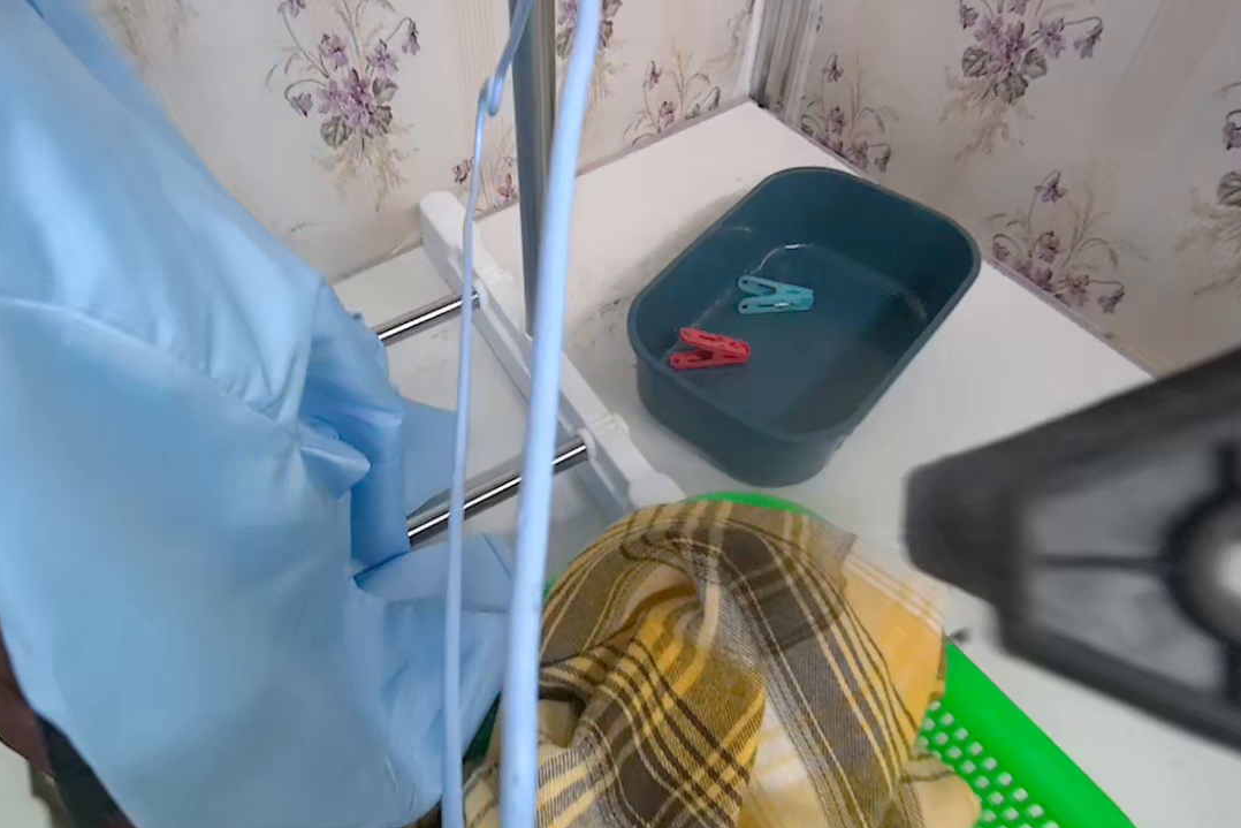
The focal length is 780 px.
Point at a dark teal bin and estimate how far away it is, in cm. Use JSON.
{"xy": [819, 227], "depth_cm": 61.4}
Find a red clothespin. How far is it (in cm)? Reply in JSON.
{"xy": [718, 351], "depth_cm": 55.7}
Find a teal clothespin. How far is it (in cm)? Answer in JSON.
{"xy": [764, 294], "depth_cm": 59.9}
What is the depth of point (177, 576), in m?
0.185
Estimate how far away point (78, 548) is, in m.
0.153
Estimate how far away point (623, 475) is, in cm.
47.3
